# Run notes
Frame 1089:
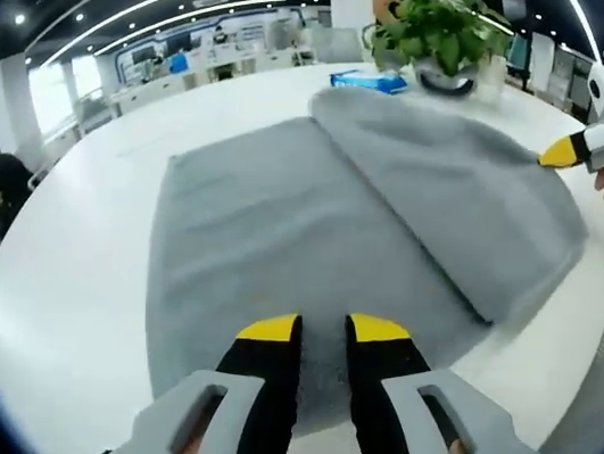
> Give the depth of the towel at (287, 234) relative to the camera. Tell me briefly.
About 17.2 centimetres.
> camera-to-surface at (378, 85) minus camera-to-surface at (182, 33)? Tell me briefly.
Roughly -314.1 centimetres.
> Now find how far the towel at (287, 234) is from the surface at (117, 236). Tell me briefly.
Roughly 18.1 centimetres.
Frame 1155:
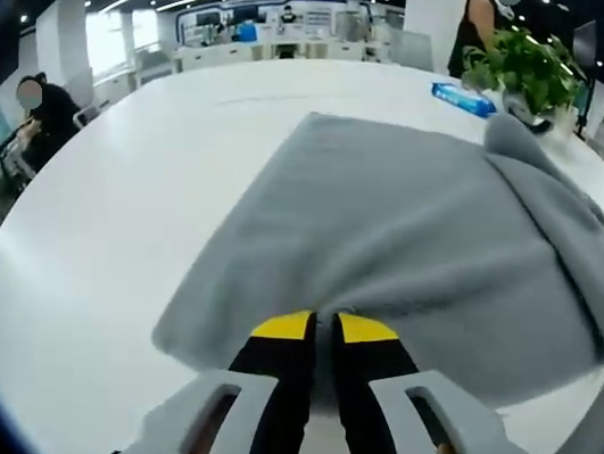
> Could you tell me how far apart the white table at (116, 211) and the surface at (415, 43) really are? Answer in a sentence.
I get 262.7 centimetres.
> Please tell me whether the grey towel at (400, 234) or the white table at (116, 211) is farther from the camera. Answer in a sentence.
The white table, it's more distant.
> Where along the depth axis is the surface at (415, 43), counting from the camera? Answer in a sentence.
I'd say 165.4 centimetres.
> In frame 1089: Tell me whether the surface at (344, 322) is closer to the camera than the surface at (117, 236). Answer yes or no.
yes
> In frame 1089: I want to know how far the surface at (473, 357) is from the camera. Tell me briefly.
About 9.2 centimetres.
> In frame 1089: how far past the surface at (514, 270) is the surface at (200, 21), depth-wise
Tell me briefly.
Around 346.0 centimetres, I think.
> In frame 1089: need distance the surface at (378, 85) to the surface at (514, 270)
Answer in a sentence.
They're about 46.7 centimetres apart.
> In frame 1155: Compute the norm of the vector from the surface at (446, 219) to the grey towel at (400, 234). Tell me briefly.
roughly 4.7 centimetres
